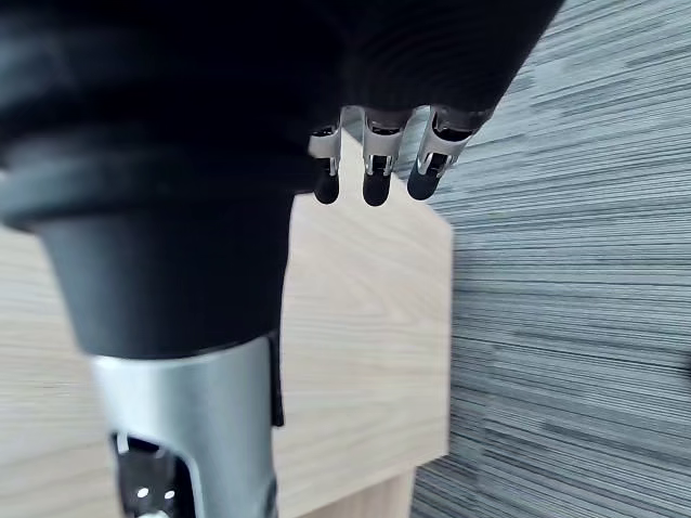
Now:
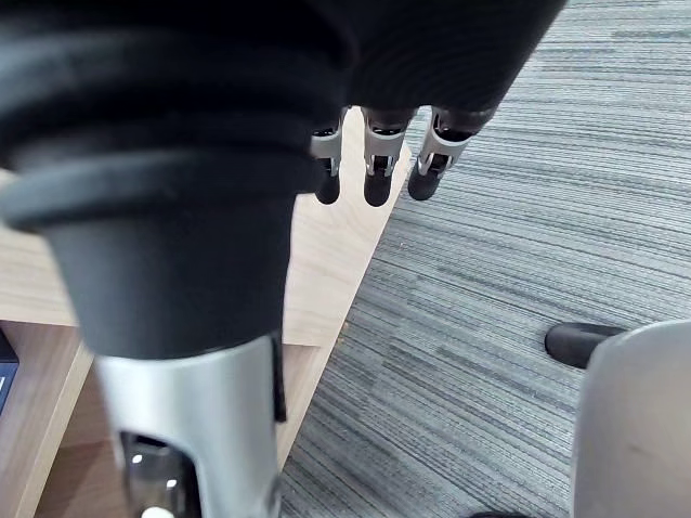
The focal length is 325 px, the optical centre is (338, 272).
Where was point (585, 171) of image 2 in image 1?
[649, 201]
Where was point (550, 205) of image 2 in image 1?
[622, 243]
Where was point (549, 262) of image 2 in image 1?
[644, 304]
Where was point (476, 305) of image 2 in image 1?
[572, 366]
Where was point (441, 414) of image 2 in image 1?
[569, 503]
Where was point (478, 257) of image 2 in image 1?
[557, 312]
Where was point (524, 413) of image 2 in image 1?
[673, 486]
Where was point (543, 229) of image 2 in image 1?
[623, 270]
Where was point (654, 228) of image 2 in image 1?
out of view
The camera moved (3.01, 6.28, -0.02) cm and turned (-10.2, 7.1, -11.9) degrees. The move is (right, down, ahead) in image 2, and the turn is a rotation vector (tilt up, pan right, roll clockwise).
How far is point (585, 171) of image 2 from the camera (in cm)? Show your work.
Same point in image 1: (649, 201)
Lens distortion: small
With the camera's turn undone = (649, 201) rotated by (10.2, -7.1, 11.9) degrees = (602, 208)
Shift in y = 208 - 171 = 37 px
Pixels from centre = 208 - 272 = -64 px
Depth = (focal length × move down - pixels from centre × move ahead) / shift = (325 × 6.28 - (-64) × (-0.02)) / 37 = (2041 - 1.28) / 37 = 2039.72 / 37 = 55.1 cm
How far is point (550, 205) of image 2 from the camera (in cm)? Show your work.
Same point in image 1: (622, 243)
Lens distortion: small
With the camera's turn undone = (622, 243) rotated by (10.2, -7.1, 11.9) degrees = (567, 241)
Shift in y = 241 - 205 = 36 px
Pixels from centre = 241 - 272 = -31 px
Depth = (focal length × move down - pixels from centre × move ahead) / shift = (325 × 6.28 - (-31) × (-0.02)) / 36 = (2041 - 0.62) / 36 = 2040.38 / 36 = 56.7 cm
